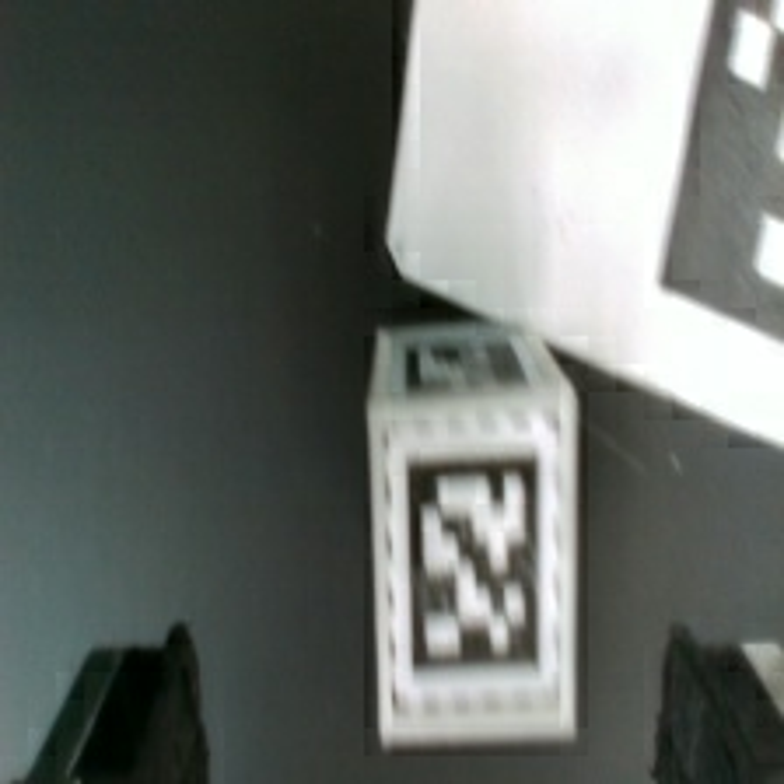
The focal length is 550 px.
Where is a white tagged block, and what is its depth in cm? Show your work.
Location: (474, 425)
Opposite edges: (376, 533), (575, 533)
Size in the image = 575 - 376 = 199 px
Actual size ≈ 3.1 cm
Distance from the camera = focal length × actual size / size in the image = 550 × 3.1 / 199 = 8.6 cm
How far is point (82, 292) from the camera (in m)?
0.112
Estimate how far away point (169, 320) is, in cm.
11.2
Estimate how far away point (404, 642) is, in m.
0.087
